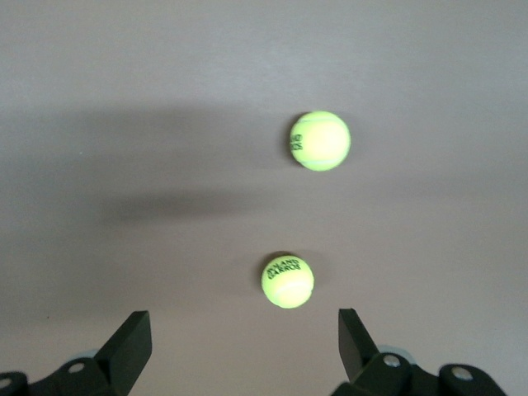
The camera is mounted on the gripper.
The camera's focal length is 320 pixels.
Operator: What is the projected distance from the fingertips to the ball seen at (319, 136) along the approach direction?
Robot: 19.7 cm
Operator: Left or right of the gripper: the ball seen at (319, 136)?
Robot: right
